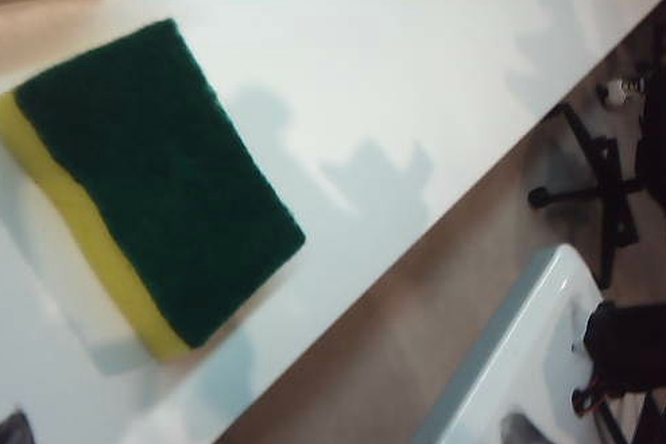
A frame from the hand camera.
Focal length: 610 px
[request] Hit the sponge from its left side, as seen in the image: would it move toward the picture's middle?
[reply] yes
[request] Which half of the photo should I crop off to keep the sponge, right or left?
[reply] right
